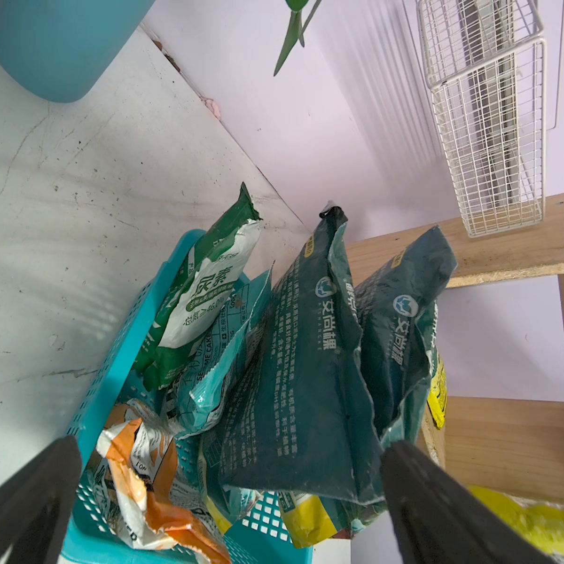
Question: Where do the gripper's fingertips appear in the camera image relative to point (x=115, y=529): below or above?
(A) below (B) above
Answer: B

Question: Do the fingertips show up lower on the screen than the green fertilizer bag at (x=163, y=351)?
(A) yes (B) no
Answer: A

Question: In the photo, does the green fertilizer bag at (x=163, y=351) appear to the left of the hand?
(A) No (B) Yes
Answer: B

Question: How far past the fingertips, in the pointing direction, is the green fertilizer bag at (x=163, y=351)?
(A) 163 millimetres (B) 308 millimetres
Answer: A

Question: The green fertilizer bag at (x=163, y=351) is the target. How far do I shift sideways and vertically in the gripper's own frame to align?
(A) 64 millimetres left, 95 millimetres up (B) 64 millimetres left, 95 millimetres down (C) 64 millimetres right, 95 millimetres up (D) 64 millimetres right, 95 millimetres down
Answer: B

